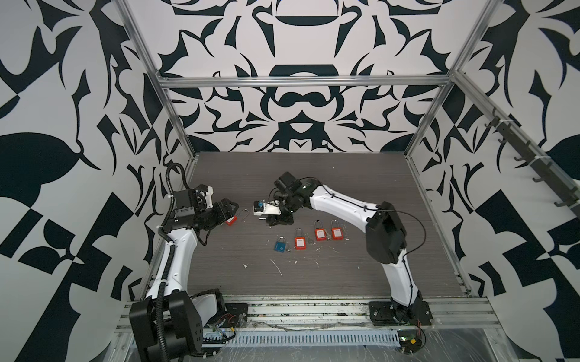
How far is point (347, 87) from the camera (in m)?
1.009
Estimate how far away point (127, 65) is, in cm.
81.5
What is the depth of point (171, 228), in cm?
56.4
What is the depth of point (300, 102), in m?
1.061
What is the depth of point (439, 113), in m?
1.049
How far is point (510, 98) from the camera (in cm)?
71.4
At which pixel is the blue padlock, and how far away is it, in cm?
(280, 246), 89.8 cm
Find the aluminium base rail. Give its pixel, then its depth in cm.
(263, 314), 76.6 cm
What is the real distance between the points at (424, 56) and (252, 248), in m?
1.021
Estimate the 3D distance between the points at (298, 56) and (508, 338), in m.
1.192
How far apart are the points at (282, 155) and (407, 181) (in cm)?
66.8
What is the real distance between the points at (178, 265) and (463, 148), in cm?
103.8
